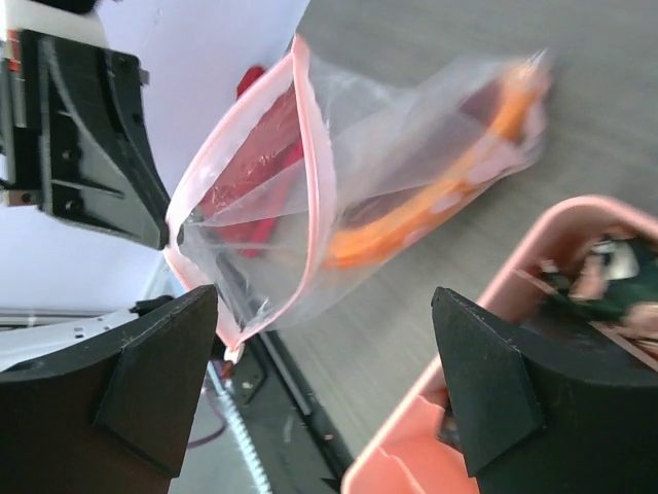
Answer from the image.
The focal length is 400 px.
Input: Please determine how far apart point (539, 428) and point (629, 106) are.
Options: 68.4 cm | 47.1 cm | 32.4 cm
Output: 32.4 cm
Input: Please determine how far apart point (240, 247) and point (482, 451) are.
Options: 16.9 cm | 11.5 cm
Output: 16.9 cm
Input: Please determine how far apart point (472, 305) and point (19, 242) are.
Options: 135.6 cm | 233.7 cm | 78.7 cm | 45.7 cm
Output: 78.7 cm
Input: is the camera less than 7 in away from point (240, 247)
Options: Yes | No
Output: No
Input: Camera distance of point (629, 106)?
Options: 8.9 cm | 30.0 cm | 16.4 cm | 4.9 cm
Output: 30.0 cm
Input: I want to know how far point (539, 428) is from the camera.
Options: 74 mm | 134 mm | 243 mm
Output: 74 mm
